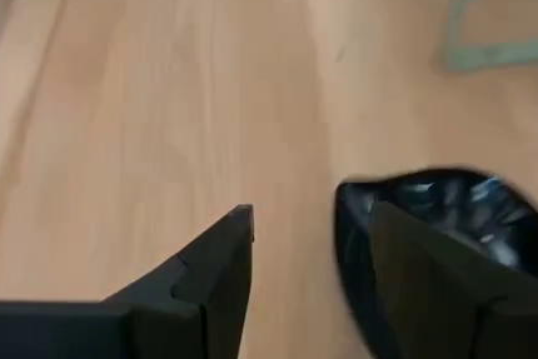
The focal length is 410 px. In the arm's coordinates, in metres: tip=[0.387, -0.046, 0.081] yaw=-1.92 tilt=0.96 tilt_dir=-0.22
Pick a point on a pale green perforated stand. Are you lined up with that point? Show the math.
Pale green perforated stand: pixel (466, 58)
Spot straight below the gripper: (326, 297)
Gap right in the image ≈ 0.088 m
Gap up in the image ≈ 0.127 m
Image right, in the arm's axes = (cos(yaw), sin(yaw)) = (cos(-1.92), sin(-1.92)) = (-0.342, -0.940)
Image up, in the arm's axes = (-sin(yaw), cos(yaw)) = (0.940, -0.342)
Move = gap right × image right + gap up × image up = 0.088 × (-0.342, -0.940) + 0.127 × (0.940, -0.342) = (0.089, -0.126) m
Goal = tip + move = (0.387, -0.046) + (0.089, -0.126) = (0.476, -0.172) m
Distance to move = √(0.089² + (-0.126)²) = 0.154 m
Lined up (within 0.02 m)? 0.154 ≥ 0.02, so no
